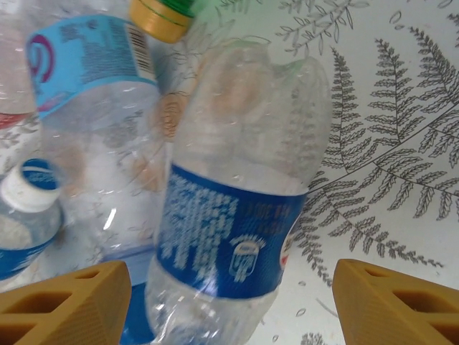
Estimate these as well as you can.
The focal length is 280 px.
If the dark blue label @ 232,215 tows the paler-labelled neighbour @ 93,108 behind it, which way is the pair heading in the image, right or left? right
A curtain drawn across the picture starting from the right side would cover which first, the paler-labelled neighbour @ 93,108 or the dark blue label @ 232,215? the dark blue label
